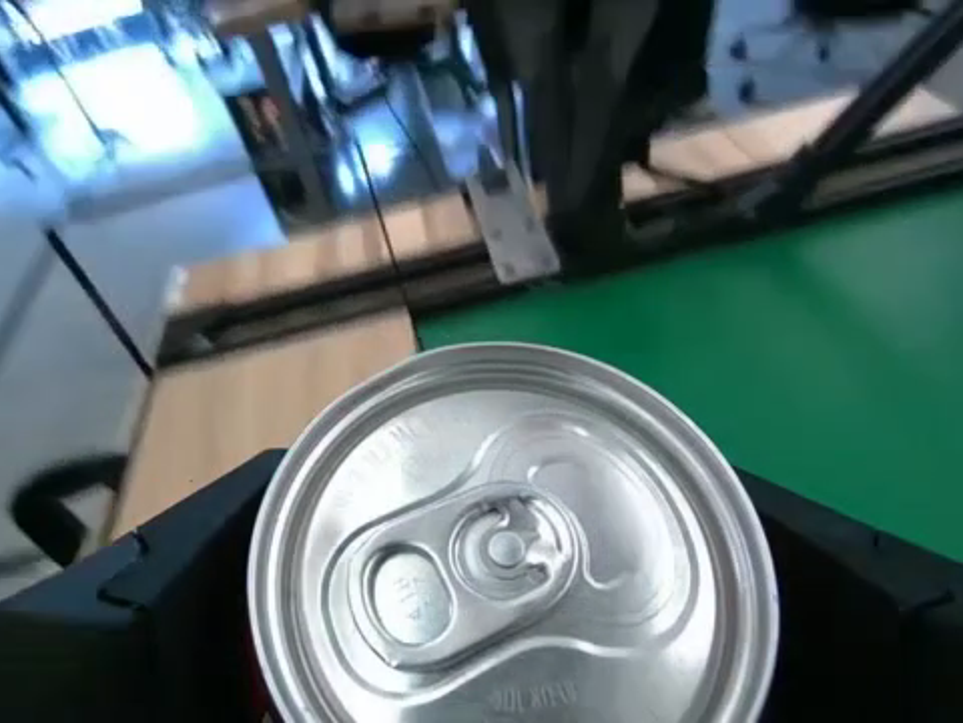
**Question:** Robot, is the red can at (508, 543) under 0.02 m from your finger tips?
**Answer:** no

